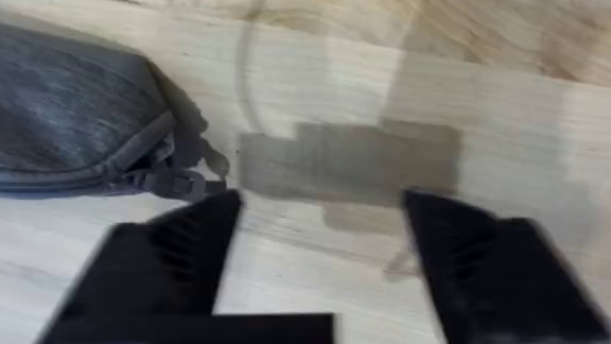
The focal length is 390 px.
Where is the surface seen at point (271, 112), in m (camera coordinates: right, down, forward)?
(-0.019, -0.034, 0.219)

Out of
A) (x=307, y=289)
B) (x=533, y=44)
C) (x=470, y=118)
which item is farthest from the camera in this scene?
(x=307, y=289)

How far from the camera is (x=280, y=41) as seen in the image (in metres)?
0.200

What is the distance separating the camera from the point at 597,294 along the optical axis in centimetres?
22.2

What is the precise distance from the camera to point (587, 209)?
20.1 centimetres

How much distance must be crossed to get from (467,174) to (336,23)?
105 millimetres

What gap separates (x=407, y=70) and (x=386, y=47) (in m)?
0.016

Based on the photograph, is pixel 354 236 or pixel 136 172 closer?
pixel 136 172

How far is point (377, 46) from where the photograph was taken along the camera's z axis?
0.190 meters

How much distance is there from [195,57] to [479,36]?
14.6 cm

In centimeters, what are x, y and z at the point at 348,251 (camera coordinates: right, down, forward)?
(2.8, 5.1, 25.1)

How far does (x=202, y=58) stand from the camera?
0.215 metres

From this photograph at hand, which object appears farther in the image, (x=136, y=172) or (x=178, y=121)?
(x=178, y=121)

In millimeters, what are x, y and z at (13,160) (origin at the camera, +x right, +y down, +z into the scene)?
(-130, -5, 178)

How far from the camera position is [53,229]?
1.009 feet

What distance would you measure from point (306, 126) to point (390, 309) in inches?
5.57

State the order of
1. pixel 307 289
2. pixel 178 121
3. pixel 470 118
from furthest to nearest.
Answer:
pixel 307 289 > pixel 178 121 > pixel 470 118

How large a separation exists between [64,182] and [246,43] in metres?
0.111

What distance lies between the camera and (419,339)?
271 mm

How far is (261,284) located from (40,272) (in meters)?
0.200

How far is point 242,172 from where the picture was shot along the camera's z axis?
24.2 centimetres

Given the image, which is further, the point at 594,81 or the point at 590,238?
the point at 590,238

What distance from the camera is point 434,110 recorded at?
0.197m
